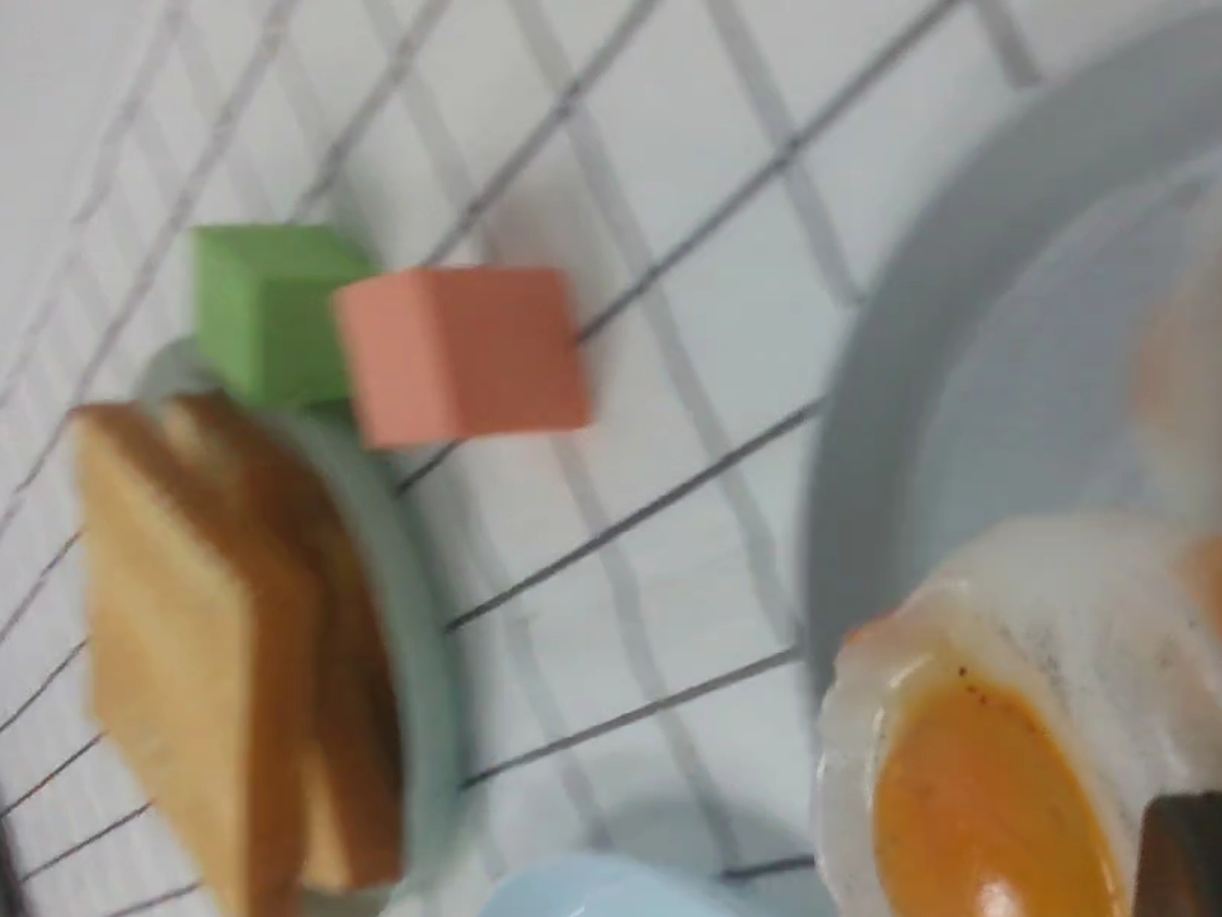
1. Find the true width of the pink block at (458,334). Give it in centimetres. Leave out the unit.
3.3
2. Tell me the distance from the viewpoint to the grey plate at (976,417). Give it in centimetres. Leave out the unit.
21.1
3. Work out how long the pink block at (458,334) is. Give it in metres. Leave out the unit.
0.049
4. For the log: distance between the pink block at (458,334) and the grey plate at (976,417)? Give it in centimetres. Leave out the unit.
11.2
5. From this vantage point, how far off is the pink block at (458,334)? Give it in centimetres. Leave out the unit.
27.1
